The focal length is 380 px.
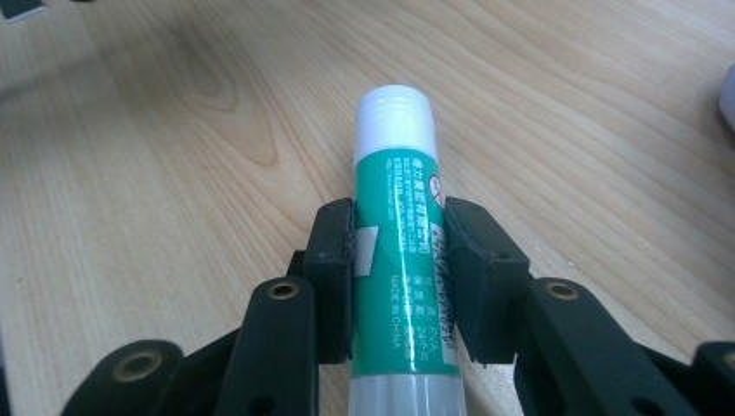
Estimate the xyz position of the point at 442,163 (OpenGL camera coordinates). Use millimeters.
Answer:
(27, 16, -134)

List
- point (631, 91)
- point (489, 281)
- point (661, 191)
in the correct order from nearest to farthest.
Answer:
1. point (489, 281)
2. point (661, 191)
3. point (631, 91)

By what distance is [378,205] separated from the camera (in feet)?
0.291

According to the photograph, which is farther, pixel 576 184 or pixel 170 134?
pixel 170 134

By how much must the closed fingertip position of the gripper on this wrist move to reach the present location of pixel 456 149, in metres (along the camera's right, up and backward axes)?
(0.024, 0.027, -0.025)

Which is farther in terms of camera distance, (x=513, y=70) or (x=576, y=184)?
(x=513, y=70)

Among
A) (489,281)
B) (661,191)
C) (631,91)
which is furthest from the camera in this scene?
(631,91)

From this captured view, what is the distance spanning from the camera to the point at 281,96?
15.9cm

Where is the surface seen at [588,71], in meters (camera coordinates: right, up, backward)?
(0.091, 0.055, -0.153)

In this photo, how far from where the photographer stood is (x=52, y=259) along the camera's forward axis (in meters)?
0.126

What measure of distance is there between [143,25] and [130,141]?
8.4 cm

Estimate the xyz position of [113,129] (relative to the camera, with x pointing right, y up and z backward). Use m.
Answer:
(-0.106, 0.033, -0.156)

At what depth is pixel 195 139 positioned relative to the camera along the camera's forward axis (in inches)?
5.89

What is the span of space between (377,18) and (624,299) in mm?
156

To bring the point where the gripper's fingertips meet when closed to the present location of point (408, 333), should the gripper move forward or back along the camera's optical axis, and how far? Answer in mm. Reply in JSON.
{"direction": "back", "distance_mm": 39}

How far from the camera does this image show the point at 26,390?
0.105 metres

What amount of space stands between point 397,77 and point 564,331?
0.128m

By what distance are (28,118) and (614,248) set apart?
0.770 ft

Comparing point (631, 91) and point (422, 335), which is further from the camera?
point (631, 91)

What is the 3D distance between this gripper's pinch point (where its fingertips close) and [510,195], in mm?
43

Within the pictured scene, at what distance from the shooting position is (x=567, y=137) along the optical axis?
0.137 m

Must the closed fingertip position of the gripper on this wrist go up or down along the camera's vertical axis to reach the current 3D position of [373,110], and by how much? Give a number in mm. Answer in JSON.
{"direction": "up", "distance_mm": 33}

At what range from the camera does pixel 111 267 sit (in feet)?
0.402

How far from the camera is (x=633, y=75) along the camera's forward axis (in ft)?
0.494

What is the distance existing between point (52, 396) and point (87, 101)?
0.408ft

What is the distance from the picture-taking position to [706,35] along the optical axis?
0.523ft

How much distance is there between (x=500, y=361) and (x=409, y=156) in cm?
5.0
